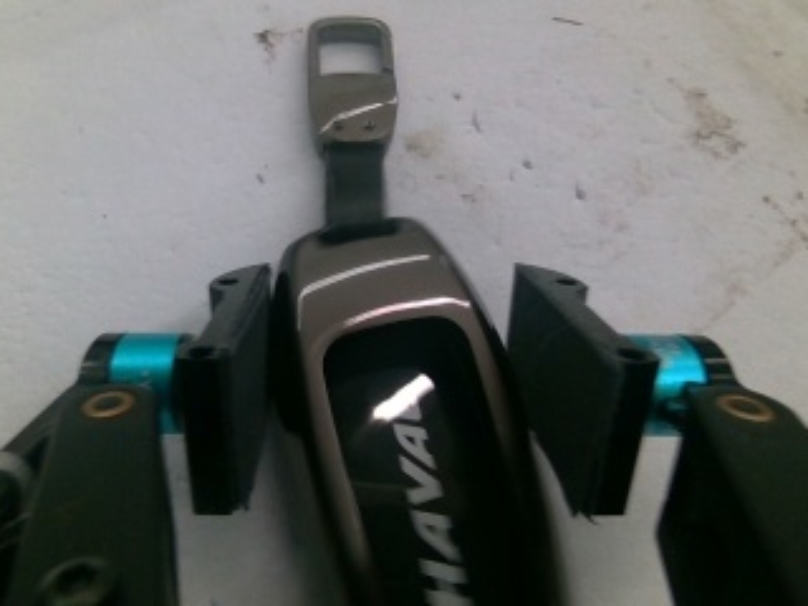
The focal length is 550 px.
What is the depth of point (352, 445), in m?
0.084
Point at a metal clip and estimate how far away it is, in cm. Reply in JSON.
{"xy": [352, 97], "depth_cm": 13.0}
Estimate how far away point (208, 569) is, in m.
0.098
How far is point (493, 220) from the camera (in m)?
0.125
